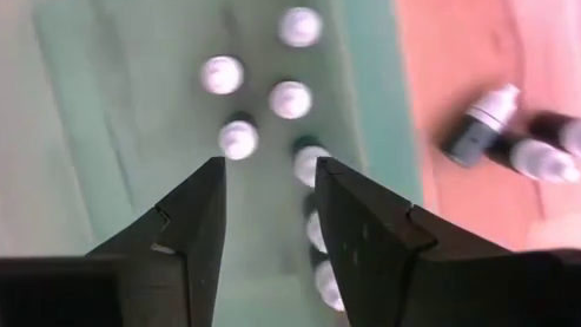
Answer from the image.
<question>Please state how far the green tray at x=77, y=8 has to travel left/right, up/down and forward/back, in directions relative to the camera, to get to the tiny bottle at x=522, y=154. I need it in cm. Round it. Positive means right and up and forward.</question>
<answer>(23, -8, -3)</answer>
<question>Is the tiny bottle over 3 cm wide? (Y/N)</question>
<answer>N.</answer>
